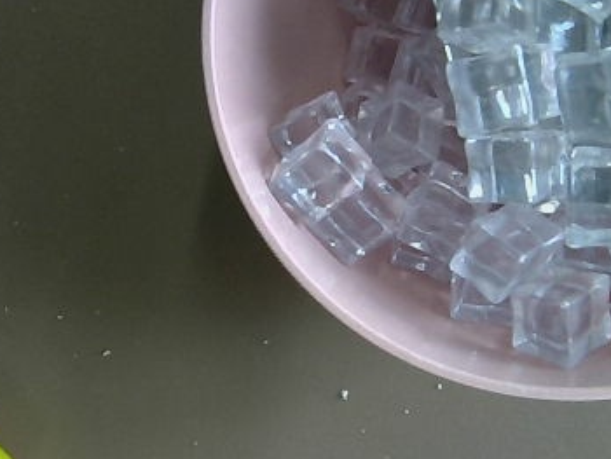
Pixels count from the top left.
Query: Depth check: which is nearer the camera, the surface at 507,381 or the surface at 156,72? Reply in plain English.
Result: The nearer one is the surface at 507,381.
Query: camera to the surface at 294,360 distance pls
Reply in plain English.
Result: It's about 32.4 centimetres away.
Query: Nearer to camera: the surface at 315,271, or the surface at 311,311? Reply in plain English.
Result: The nearer one is the surface at 315,271.
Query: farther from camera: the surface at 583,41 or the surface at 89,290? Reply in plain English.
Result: My answer is the surface at 89,290.
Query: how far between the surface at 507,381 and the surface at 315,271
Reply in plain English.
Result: ~6.1 centimetres
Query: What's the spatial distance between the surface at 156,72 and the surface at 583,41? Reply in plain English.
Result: Approximately 16.5 centimetres.
